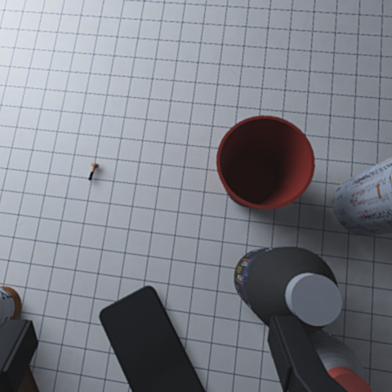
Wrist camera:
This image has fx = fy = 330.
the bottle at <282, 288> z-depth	9 inches
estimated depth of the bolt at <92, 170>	15 inches
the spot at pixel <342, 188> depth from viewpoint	14 inches
